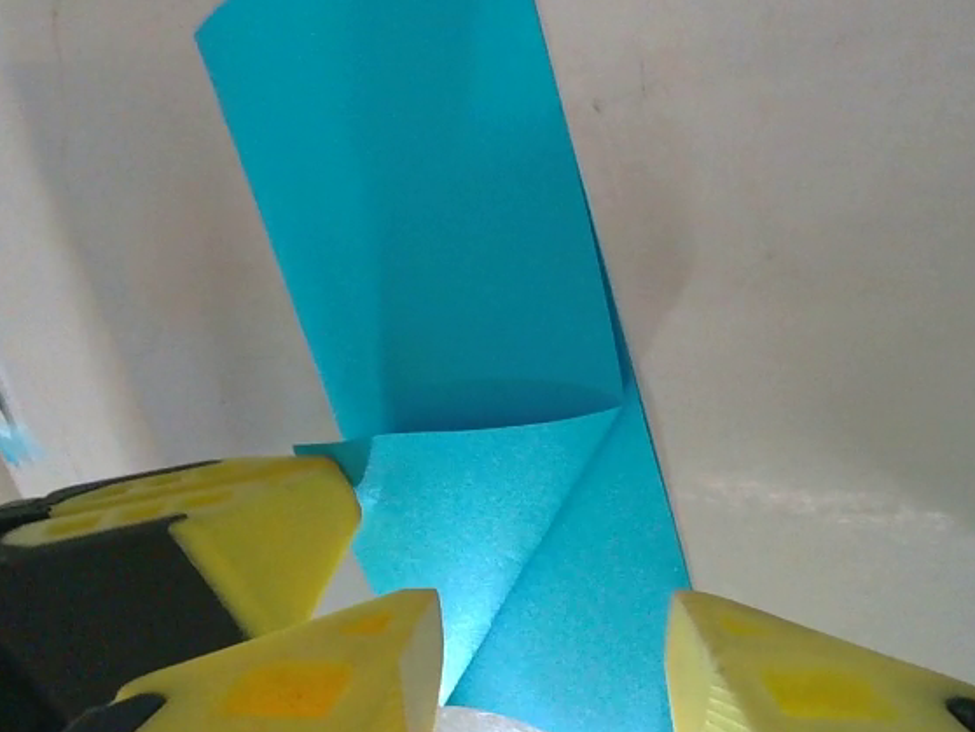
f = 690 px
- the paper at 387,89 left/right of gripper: Left
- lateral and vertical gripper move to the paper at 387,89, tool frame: 0.033 meters to the left, then 0.062 meters up
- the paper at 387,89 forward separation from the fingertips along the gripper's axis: 0.076 meters
